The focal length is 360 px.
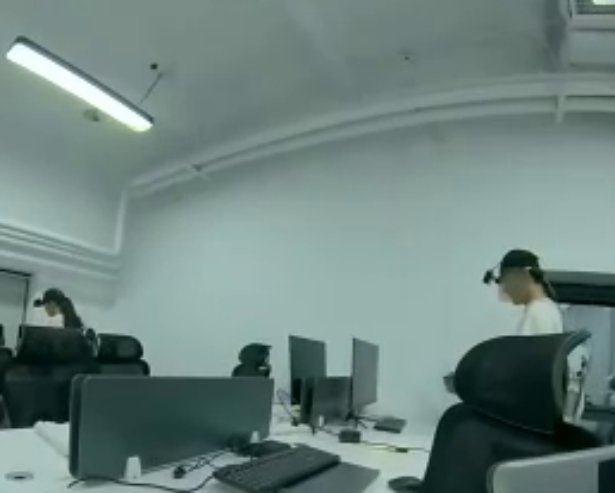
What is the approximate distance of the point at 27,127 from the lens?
2870 mm

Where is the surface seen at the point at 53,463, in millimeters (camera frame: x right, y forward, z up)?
(-635, 646, -519)

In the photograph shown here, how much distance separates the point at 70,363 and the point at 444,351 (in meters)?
2.22

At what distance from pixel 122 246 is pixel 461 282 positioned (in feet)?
10.19

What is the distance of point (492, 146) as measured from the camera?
2.67 m

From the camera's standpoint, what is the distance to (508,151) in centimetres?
261.9

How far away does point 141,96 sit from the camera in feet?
10.14

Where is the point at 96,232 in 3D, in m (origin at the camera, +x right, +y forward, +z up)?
(-2.152, 3.440, 0.255)

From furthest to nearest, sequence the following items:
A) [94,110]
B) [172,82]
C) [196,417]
[172,82] → [94,110] → [196,417]

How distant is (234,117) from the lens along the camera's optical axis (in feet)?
11.36

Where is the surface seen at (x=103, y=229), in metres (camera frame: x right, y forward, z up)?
(-2.112, 3.525, 0.278)

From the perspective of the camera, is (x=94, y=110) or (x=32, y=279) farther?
(x=32, y=279)

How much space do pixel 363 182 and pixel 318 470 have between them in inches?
94.34

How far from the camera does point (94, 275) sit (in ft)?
11.58

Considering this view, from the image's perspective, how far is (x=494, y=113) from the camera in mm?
2461

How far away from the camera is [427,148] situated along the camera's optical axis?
2.85m

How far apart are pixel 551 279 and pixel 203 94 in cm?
300.4

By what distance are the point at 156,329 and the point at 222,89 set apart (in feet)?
7.57

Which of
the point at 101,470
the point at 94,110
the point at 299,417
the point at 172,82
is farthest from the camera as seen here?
the point at 172,82

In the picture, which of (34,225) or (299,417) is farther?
(34,225)

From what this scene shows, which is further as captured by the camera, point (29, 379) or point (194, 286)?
point (194, 286)

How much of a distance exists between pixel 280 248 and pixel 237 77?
4.857 feet

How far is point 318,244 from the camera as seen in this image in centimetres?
291.9
